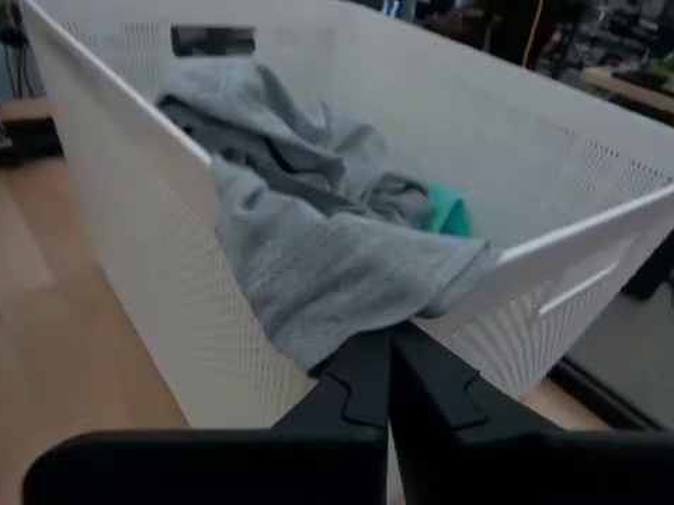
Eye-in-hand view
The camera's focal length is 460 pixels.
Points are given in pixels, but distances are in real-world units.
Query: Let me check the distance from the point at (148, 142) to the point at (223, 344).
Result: About 8.7 cm.
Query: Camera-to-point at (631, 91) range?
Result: About 197.3 cm.
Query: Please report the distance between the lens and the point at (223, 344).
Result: About 19.2 cm.
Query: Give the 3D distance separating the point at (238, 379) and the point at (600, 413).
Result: About 32.4 cm.
